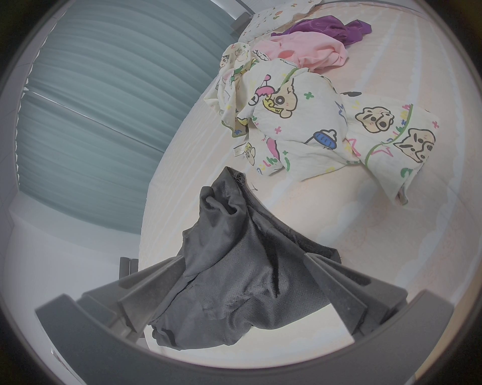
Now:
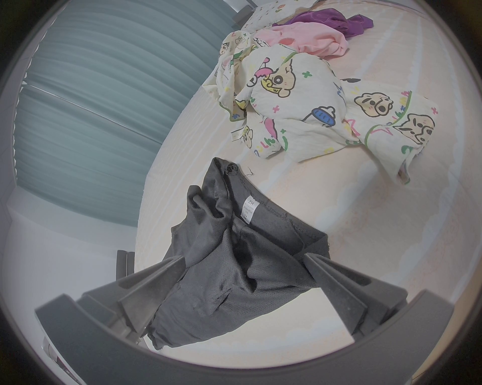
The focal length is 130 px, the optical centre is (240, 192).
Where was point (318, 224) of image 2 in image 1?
[320, 241]
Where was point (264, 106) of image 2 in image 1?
[266, 126]
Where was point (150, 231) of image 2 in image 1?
[154, 240]
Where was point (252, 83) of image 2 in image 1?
[254, 101]
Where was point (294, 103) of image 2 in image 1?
[296, 125]
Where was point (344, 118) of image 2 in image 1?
[345, 138]
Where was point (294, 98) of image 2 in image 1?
[295, 120]
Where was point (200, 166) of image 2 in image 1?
[204, 177]
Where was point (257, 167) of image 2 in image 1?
[260, 183]
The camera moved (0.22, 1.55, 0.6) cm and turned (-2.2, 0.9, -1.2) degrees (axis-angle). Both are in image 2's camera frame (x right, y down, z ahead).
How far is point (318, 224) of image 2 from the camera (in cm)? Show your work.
Same point in image 1: (320, 241)
Lens distortion: too large to triangulate
Depth by eye ≈ 10.5 cm
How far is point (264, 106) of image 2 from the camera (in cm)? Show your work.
Same point in image 1: (266, 126)
Lens distortion: too large to triangulate
Depth by eye ≈ 12.1 cm
